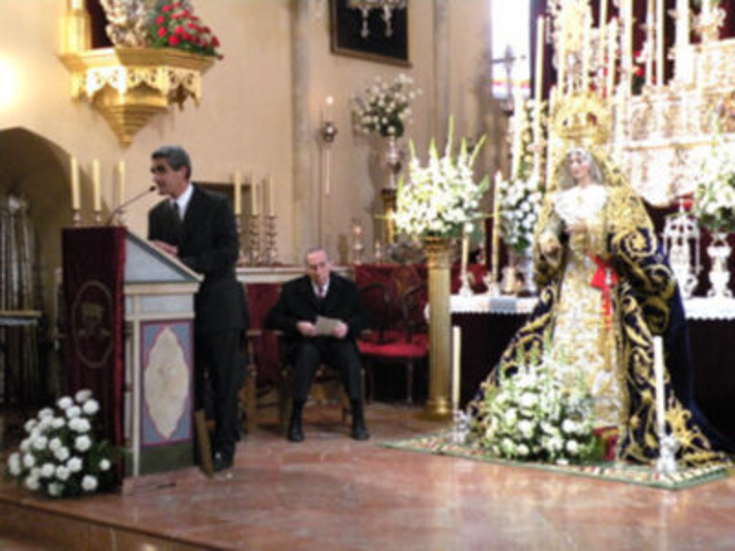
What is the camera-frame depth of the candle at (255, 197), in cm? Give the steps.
Opposite edges: (254, 173), (255, 216)
Real size across the view ~ 32.5 cm
Size in the image = sqrt((255 - 254)**2 + (216 - 173)**2) = 43 px
Focal length ~ 1190 px
Distance = focal length * real size / size in the image = 1190 * 32.5 / 43 = 899.4 cm
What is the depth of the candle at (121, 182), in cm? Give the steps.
Opposite edges: (121, 159), (122, 203)
Real size across the view ~ 30.1 cm
Size in the image = sqrt((122 - 121)**2 + (203 - 159)**2) = 44 px
Distance = focal length * real size / size in the image = 1190 * 30.1 / 44 = 814.1 cm
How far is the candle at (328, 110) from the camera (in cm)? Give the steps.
Opposite edges: (329, 95), (327, 122)
Real size across the view ~ 22.3 cm
Size in the image = sqrt((329 - 327)**2 + (122 - 95)**2) = 27 px
Distance = focal length * real size / size in the image = 1190 * 22.3 / 27 = 982.9 cm
